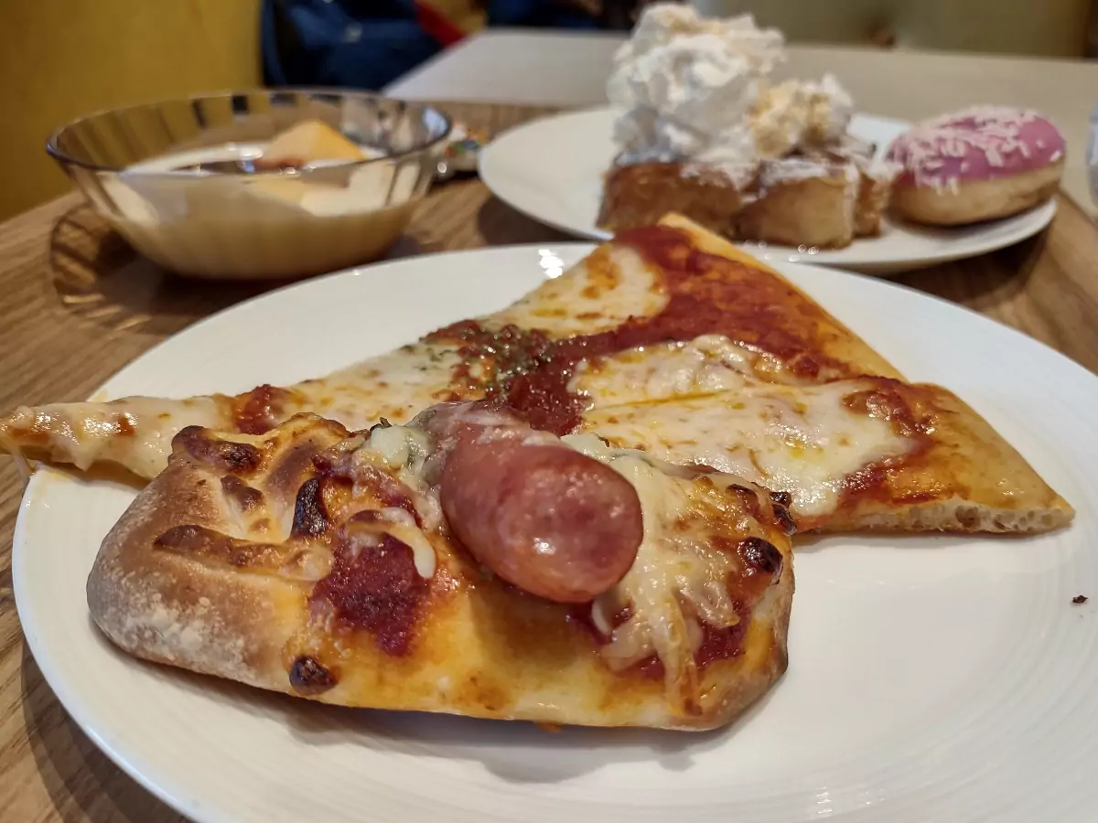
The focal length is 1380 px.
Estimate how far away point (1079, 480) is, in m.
0.291
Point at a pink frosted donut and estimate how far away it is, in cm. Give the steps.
Location: (975, 165)
Opposite edges: (896, 182), (1063, 147)
Size in pixels = sqrt((1063 - 896)**2 + (182 - 147)**2) = 171 px
Actual size ~ 5.4 cm
Depth = focal length * actual size / size in pixels = 1380 * 5.4 / 171 = 43.6 cm
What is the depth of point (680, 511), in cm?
24.5
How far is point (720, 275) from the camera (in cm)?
35.4
